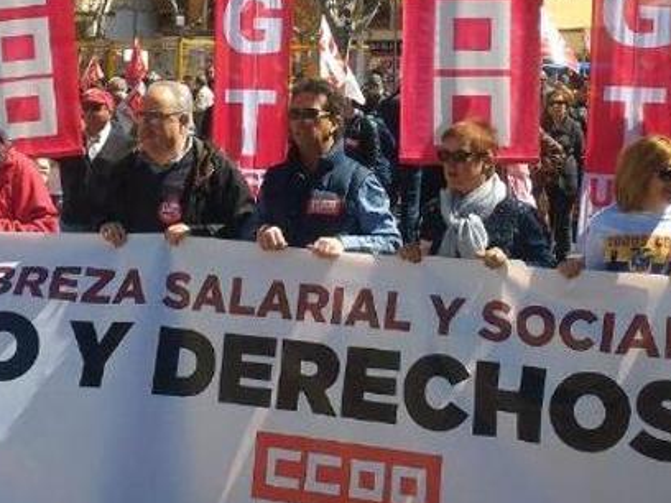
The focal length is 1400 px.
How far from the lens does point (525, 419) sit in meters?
4.32

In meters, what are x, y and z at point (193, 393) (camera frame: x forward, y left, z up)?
(4.63, 0.47, -0.47)

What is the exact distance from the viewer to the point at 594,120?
19.0ft

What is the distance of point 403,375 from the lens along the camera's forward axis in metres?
4.43

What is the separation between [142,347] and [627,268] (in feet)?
5.26

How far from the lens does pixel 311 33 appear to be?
40007 millimetres

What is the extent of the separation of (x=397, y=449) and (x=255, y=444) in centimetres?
47

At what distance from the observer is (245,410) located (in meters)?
4.58

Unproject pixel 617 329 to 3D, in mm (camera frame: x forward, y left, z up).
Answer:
(4286, -844, -233)

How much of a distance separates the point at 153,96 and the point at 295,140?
0.54 meters

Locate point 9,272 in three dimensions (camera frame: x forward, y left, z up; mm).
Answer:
(4847, 1144, -73)

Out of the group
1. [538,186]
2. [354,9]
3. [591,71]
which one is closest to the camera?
[591,71]

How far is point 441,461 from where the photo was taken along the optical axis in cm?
437

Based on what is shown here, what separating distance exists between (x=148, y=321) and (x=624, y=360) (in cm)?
155

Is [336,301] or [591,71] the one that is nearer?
[336,301]

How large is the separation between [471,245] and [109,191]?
140 cm

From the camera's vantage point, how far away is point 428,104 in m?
5.82

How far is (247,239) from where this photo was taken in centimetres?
511

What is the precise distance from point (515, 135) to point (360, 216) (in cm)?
109

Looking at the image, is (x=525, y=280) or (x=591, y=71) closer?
(x=525, y=280)

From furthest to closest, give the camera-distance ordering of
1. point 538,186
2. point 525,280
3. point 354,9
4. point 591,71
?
point 354,9 > point 538,186 > point 591,71 > point 525,280

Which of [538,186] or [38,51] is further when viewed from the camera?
[538,186]

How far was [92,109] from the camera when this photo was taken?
795cm
